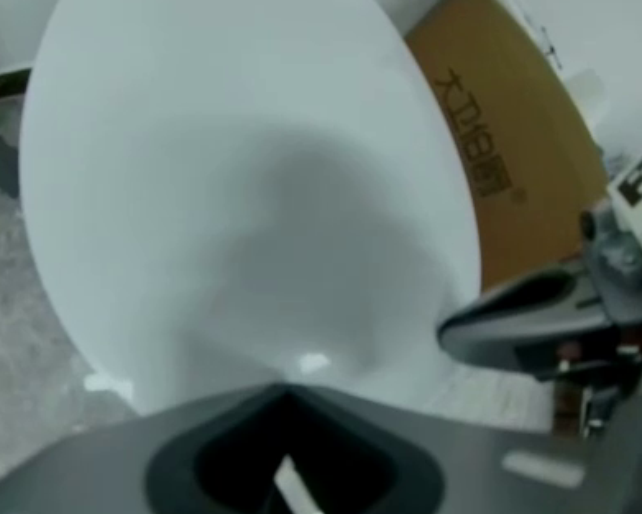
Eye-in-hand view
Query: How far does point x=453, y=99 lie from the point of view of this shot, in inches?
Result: 20.9
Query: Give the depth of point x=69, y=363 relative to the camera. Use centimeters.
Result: 9.8
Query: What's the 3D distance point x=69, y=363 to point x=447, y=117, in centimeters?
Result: 77.7
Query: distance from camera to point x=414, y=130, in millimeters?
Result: 226
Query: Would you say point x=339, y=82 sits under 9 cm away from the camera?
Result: Nope.
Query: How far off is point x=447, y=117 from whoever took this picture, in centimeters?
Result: 55.5
